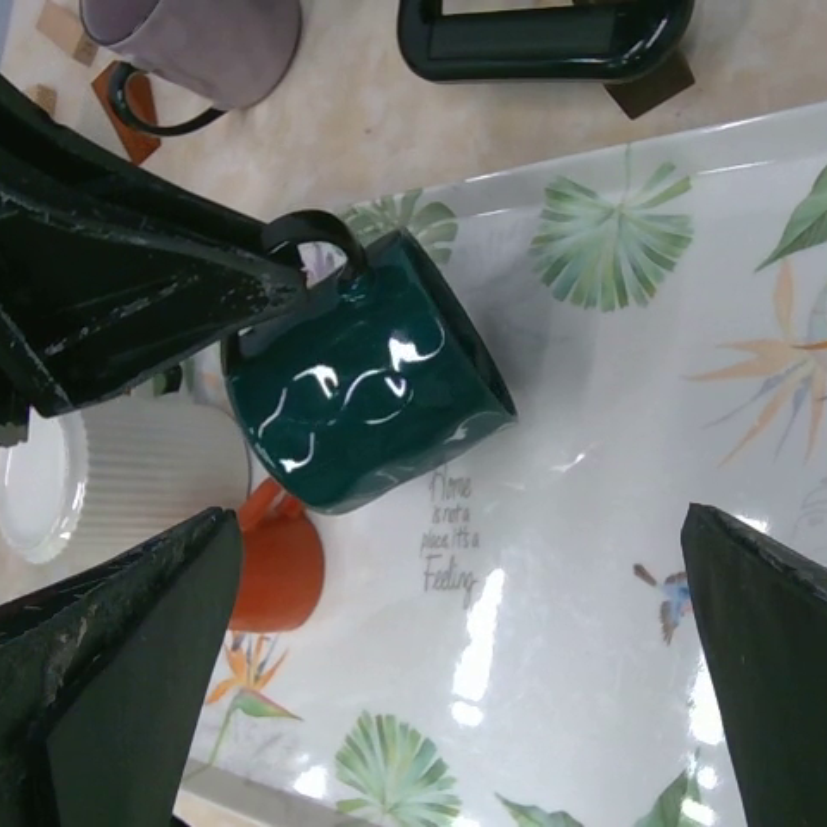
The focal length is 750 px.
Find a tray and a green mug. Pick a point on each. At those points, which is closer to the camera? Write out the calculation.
Tray: pixel (741, 285), depth ~ 28.0 cm
Green mug: pixel (366, 386), depth ~ 24.6 cm
Comparison: 24.6 < 28.0
Closer: green mug
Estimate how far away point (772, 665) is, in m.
0.107
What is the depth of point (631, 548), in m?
0.290
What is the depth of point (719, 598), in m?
0.129
